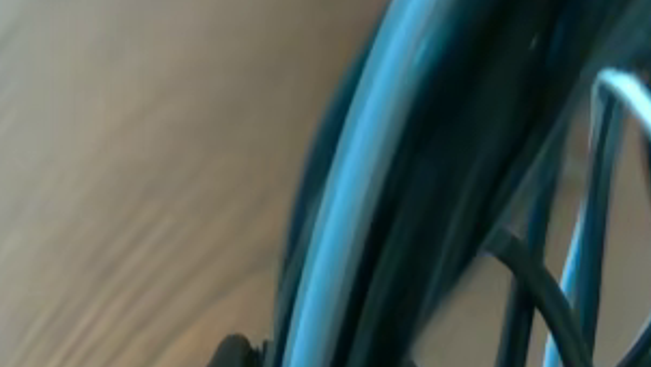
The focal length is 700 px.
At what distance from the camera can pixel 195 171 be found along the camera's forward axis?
319 millimetres

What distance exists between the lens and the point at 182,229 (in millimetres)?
320

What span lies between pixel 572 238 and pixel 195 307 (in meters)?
0.165

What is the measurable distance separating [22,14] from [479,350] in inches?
12.04

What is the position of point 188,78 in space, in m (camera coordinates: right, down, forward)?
(-0.064, -0.049, 0.323)

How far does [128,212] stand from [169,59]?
76 millimetres

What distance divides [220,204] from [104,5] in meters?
0.129

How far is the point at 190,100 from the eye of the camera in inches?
12.68

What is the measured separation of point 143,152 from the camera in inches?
13.20

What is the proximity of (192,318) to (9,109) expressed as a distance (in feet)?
0.566

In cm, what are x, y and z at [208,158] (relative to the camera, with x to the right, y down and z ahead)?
(-5.3, -1.1, 31.5)

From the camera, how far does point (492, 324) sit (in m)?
0.248

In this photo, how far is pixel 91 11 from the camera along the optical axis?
359 mm

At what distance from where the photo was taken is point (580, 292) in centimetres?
23.3

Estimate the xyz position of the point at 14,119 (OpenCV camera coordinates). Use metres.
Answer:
(-0.174, -0.036, 0.385)

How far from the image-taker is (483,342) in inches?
9.85

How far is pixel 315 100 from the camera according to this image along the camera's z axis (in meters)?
0.289
